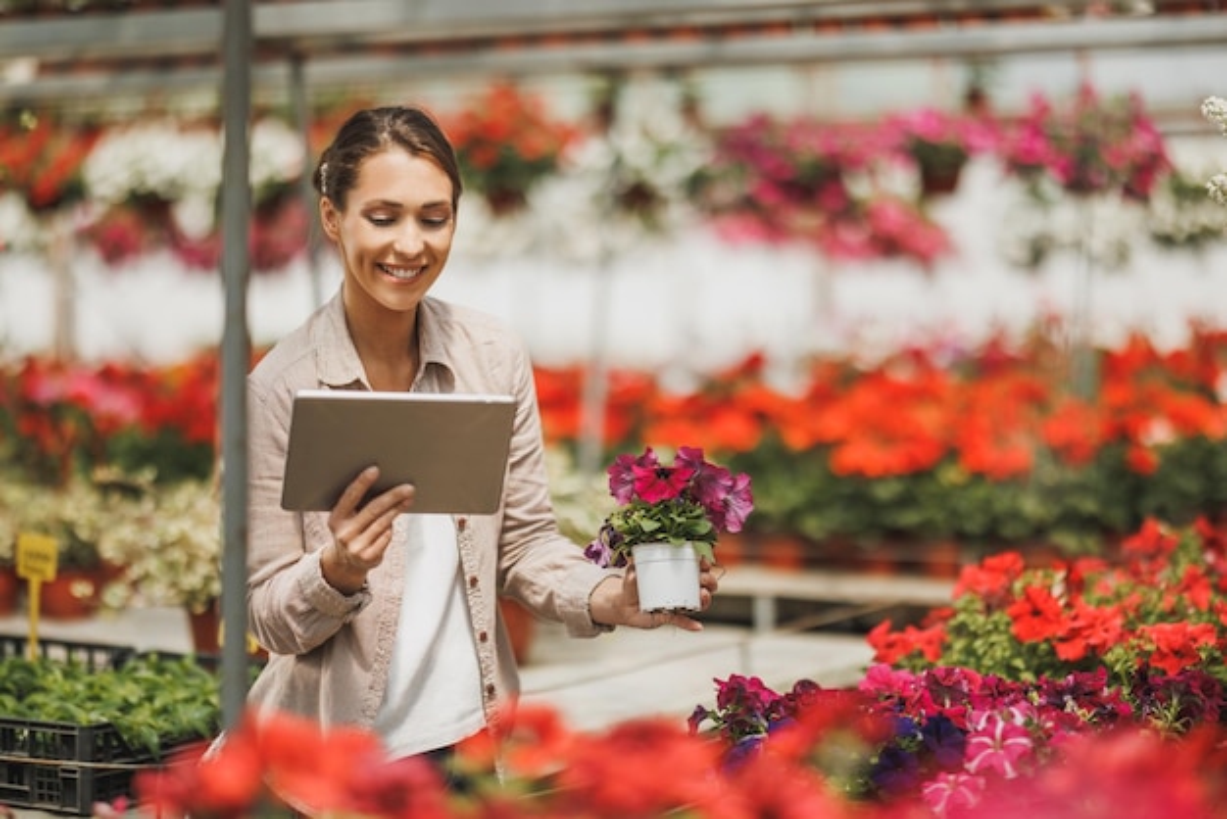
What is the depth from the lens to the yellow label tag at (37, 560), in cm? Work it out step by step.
Edges: (38, 533), (38, 580)
Physical size across the view ~ 9.6 cm
Apparent size = 580 - 533 = 47 px
Focal length ~ 1880 px
Distance = focal length * physical size / apparent size = 1880 * 9.6 / 47 = 384.0 cm
